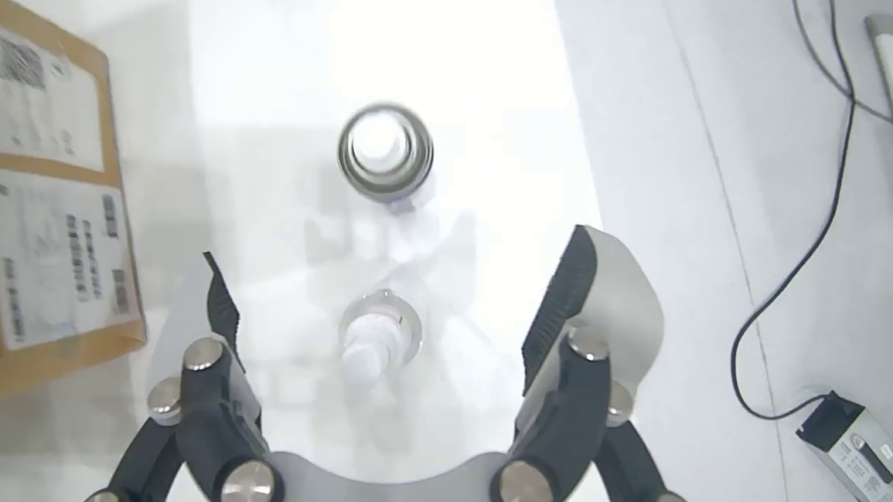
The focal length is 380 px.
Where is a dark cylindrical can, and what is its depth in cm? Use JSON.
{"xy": [386, 159], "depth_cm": 15.9}
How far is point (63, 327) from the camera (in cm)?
22.2
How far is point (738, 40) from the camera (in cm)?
73.8
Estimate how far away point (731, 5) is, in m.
0.74
